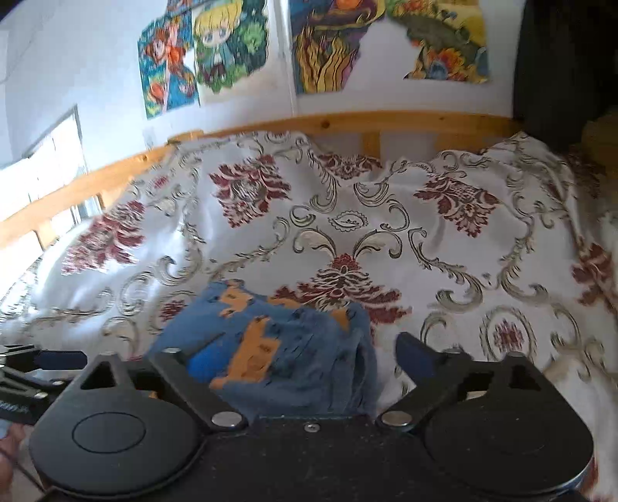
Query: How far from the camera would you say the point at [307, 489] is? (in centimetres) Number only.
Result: 3.7
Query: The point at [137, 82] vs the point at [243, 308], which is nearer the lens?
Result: point at [243, 308]
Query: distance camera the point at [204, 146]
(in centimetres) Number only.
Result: 58.9
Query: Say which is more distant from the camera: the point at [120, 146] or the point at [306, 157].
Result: point at [120, 146]
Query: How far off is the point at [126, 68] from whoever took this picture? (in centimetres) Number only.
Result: 72.5
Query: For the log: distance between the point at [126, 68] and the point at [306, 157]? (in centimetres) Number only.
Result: 87.8
